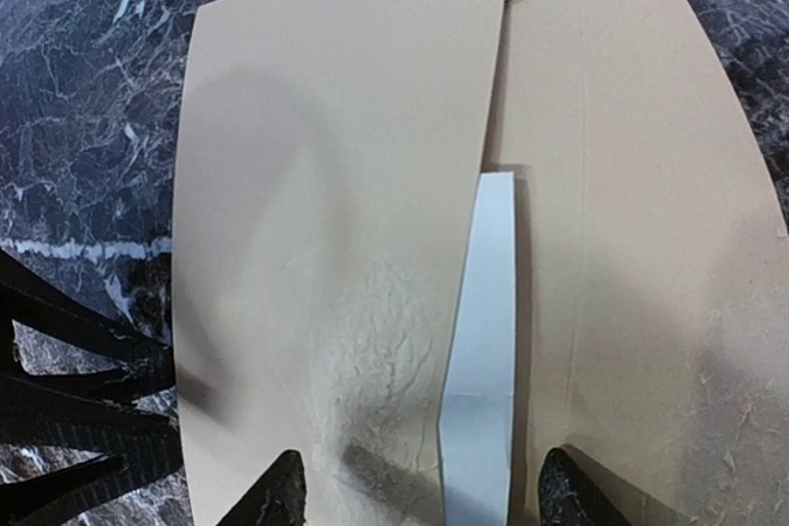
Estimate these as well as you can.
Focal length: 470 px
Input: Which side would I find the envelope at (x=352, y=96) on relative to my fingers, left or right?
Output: Left.
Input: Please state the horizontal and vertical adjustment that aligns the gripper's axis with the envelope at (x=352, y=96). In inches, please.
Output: Left 1 in / up 3 in.
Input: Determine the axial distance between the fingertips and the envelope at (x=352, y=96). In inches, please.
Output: 2 in.
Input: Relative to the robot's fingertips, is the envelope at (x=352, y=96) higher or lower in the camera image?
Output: Higher.
